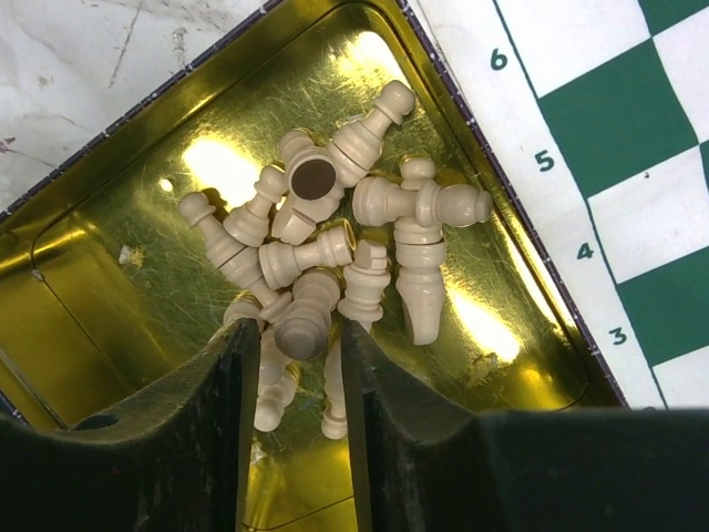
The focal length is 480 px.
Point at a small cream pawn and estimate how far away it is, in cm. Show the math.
Location: (287, 259)
Edge pixels: (261, 269), (350, 244)
Apparent size = √((350 − 261)² + (269 − 244)²) = 92 px
True size ≈ 3.2 cm
Distance from the camera = focal length × true size / apparent size = 480 × 3.2 / 92 = 16.7 cm
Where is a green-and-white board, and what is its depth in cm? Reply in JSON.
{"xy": [624, 89], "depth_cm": 15.3}
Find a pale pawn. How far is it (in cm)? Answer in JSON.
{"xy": [304, 326], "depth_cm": 14.0}
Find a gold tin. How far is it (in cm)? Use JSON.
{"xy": [75, 321], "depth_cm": 20.4}
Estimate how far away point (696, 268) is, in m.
0.166
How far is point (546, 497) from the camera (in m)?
0.031
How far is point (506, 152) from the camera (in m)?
0.163
